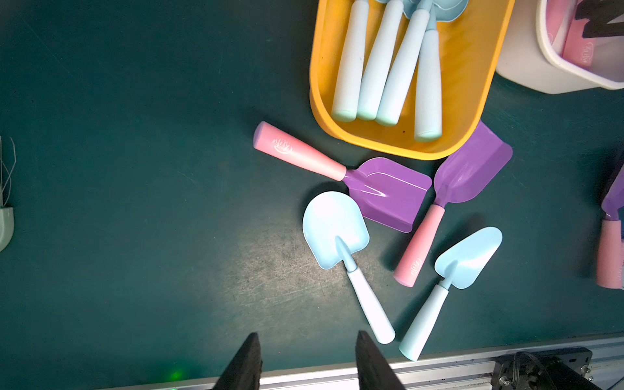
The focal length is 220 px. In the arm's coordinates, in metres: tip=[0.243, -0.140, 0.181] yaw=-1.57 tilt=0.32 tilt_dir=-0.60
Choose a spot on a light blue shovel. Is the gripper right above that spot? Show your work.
Light blue shovel: at (334, 228)
Going straight down, the gripper lands at: (282, 219)
Offset right in the image ≈ 0.062 m
Offset up in the image ≈ -0.011 m
Image right, in the arm's axes = (cos(yaw), sin(yaw)) = (cos(-1.57), sin(-1.57)) = (0.001, -1.000)
Image up, in the arm's axes = (-sin(yaw), cos(yaw)) = (1.000, 0.001)
Move = offset right × image right + offset up × image up = 0.062 × (0.001, -1.000) + (-0.011) × (1.000, 0.001) = (-0.011, -0.062) m
New position = tip + move = (0.243, -0.140) + (-0.011, -0.062) = (0.232, -0.202) m
Distance to move = √((-0.011)² + (-0.062)²) = 0.063 m
Lined up (within 0.02 m)? 0.063 ≥ 0.02, so no
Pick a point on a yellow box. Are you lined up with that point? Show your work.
Yellow box: at (471, 37)
Going straight down, the gripper lands at: (282, 219)
Offset right in the image ≈ 0.187 m
Offset up in the image ≈ 0.175 m
Image right, in the arm's axes = (cos(yaw), sin(yaw)) = (cos(-1.57), sin(-1.57)) = (0.001, -1.000)
Image up, in the arm's axes = (-sin(yaw), cos(yaw)) = (1.000, 0.001)
Move = offset right × image right + offset up × image up = 0.187 × (0.001, -1.000) + 0.175 × (1.000, 0.001) = (0.175, -0.187) m
New position = tip + move = (0.243, -0.140) + (0.175, -0.187) = (0.418, -0.327) m
Distance to move = √(0.175² + (-0.187)²) = 0.256 m
Lined up (within 0.02 m)? 0.256 ≥ 0.02, so no
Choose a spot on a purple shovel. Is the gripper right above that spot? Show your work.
Purple shovel: at (471, 167)
Going straight down, the gripper lands at: (282, 219)
Offset right in the image ≈ 0.242 m
Offset up in the image ≈ 0.054 m
Image right, in the arm's axes = (cos(yaw), sin(yaw)) = (cos(-1.57), sin(-1.57)) = (0.001, -1.000)
Image up, in the arm's axes = (-sin(yaw), cos(yaw)) = (1.000, 0.001)
Move = offset right × image right + offset up × image up = 0.242 × (0.001, -1.000) + 0.054 × (1.000, 0.001) = (0.054, -0.242) m
New position = tip + move = (0.243, -0.140) + (0.054, -0.242) = (0.297, -0.382) m
Distance to move = √(0.054² + (-0.242)²) = 0.248 m
Lined up (within 0.02 m)? 0.248 ≥ 0.02, so no
